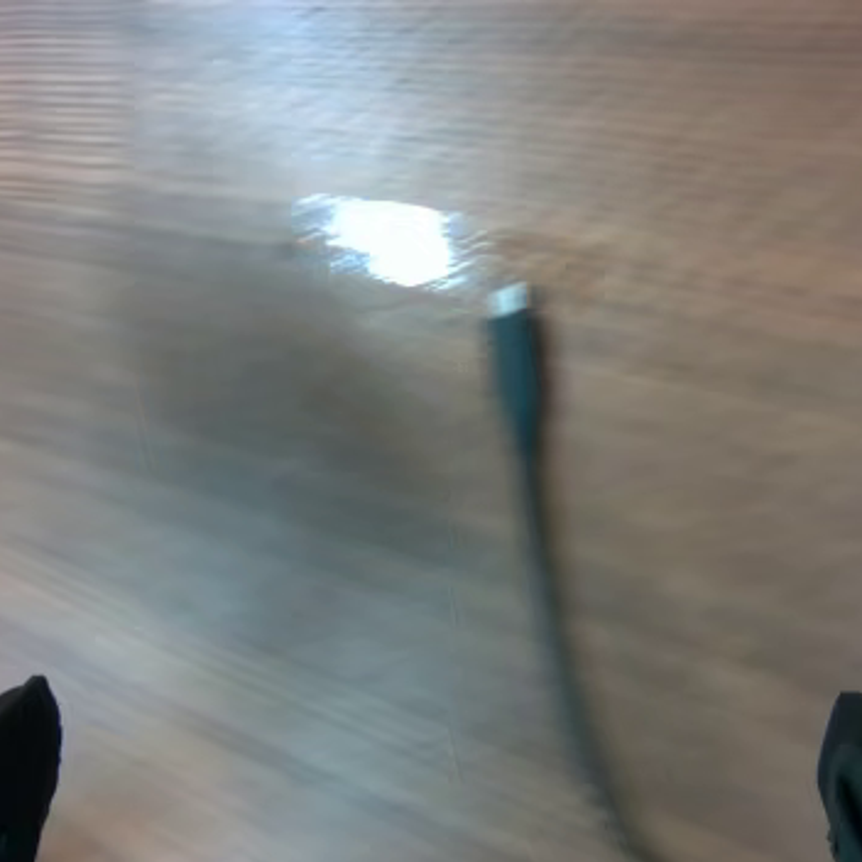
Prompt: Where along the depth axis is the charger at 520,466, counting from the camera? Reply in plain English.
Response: Around 20.2cm.

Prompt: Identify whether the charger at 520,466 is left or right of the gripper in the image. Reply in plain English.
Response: Right for the charger at 520,466.

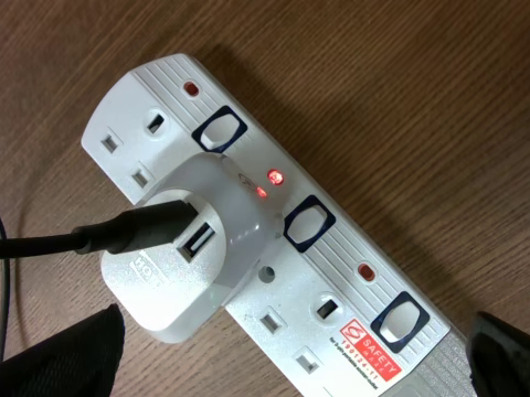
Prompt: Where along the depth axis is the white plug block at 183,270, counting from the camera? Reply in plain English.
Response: Around 12.2cm.

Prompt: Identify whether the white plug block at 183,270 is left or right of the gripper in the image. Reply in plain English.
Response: Left for the white plug block at 183,270.

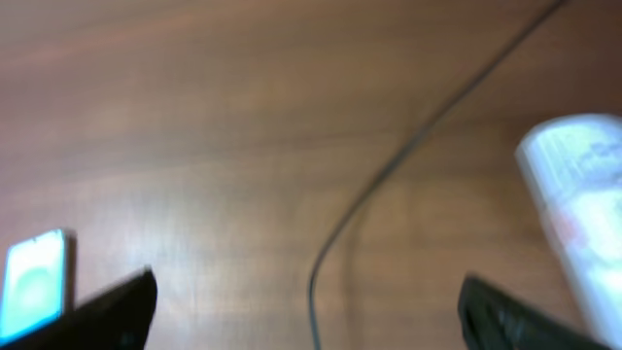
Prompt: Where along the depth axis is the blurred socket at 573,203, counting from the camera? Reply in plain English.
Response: Around 18.9cm.

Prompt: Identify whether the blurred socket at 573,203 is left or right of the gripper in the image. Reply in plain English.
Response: Right for the blurred socket at 573,203.

